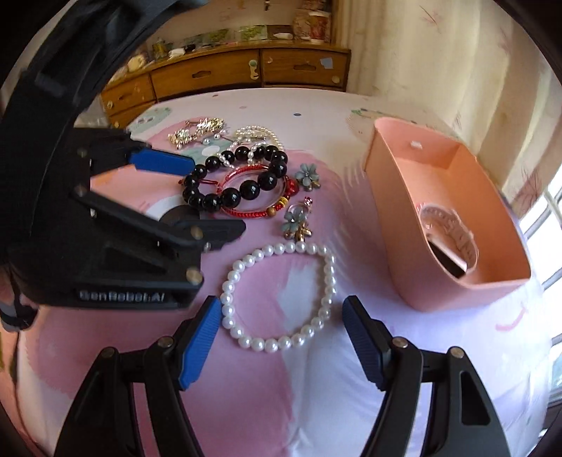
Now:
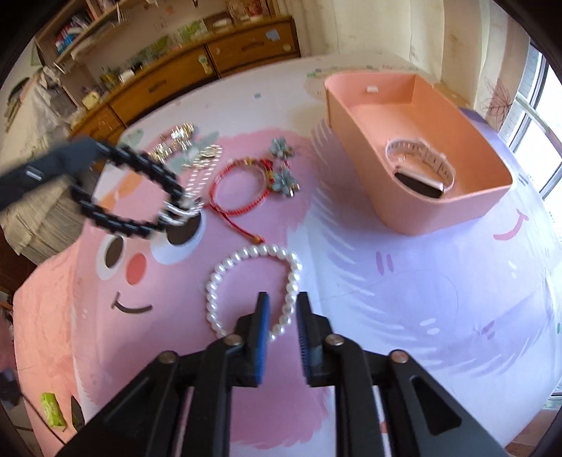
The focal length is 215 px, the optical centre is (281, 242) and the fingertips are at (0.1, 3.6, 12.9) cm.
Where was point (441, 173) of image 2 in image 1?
[464, 251]
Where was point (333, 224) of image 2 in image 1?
[343, 278]
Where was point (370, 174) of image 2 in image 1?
[398, 232]
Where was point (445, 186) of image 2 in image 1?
[468, 267]
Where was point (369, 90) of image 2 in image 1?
[413, 145]
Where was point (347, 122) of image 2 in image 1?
[390, 170]
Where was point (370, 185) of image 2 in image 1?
[393, 244]
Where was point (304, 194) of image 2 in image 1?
[319, 234]
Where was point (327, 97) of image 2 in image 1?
[373, 139]
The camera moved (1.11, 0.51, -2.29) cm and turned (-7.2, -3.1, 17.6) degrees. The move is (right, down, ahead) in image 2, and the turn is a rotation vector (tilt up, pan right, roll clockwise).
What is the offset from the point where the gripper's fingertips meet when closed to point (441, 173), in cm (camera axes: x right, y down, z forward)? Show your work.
Same point in image 1: (464, 251)
Lens distortion: too large to triangulate
Depth ≈ 14.5 cm
Right of the camera ≈ 14.2 cm
Down from the camera ≈ -6.1 cm
From the fingertips = (right, down, depth) − fingertips = (14.2, -6.1, 14.5) − (0.1, 3.6, 12.9) = (14.1, -9.7, 1.6) cm
Between the fingers? no
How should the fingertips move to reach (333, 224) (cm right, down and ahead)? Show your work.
Same point in image 1: (343, 278)
Lens distortion: small
Corrected for the turn = (343, 278) rotated by (7.2, 3.1, -17.6) degrees = (359, 229)
Parallax in x = 359 − 333 = 26 px
Pixels from centre = 359 − 281 = 78 px
Depth = (focal length × move right − pixels from centre × move ahead) / parallax = (215 × 1.11 − 78 × (-2.29)) / 26 = (238.65 − (-178.62)) / 26 = 417.27 / 26 = 16.0 cm
Right of the camera = (x − centre x) × depth / focal length = (333 − 281) × 16.0 / 215 = 3.9 cm
Down from the camera = (y − centre y) × depth / focal length = (224 − 242) × 16.0 / 215 = -1.3 cm
From the fingertips = (right, down, depth) − fingertips = (3.9, -1.3, 16.0) − (0.1, 3.6, 12.9) = (3.8, -4.9, 3.1) cm
Between the fingers? no
